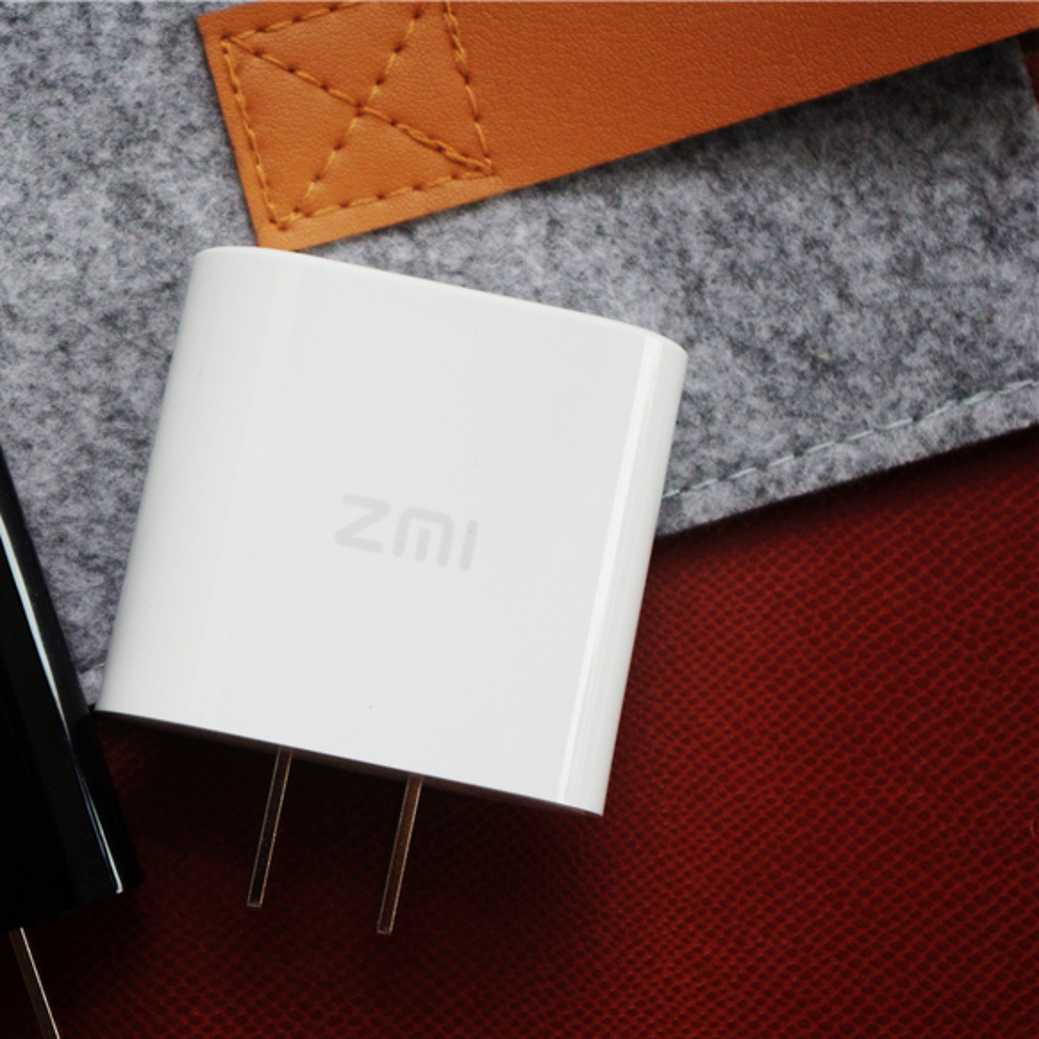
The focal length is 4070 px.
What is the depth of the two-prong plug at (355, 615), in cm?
39.0
